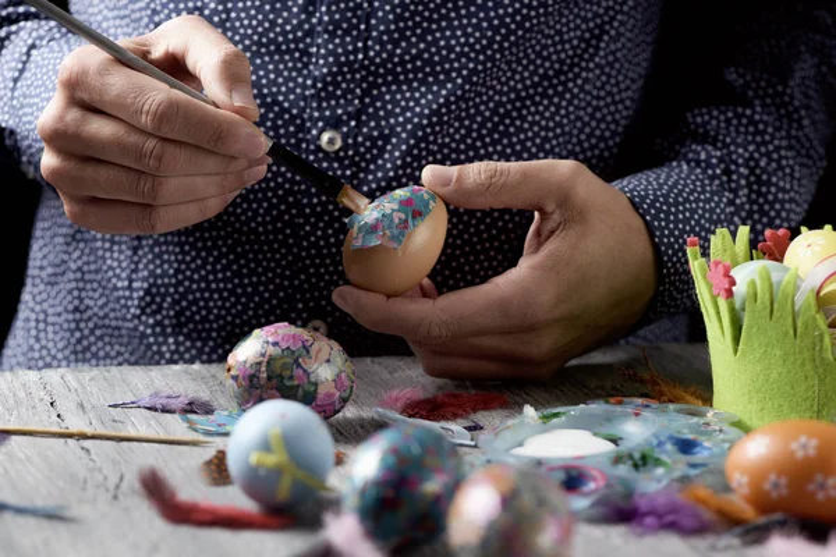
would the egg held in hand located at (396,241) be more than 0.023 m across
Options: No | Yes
Yes
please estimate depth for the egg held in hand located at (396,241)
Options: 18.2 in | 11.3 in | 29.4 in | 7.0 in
29.4 in
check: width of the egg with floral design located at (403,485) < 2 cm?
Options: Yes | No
No
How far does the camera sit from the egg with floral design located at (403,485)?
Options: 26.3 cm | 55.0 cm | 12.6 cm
55.0 cm
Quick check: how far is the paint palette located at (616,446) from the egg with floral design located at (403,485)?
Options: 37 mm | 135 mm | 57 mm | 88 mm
135 mm
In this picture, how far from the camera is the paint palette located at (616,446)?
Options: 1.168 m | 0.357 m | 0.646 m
0.646 m
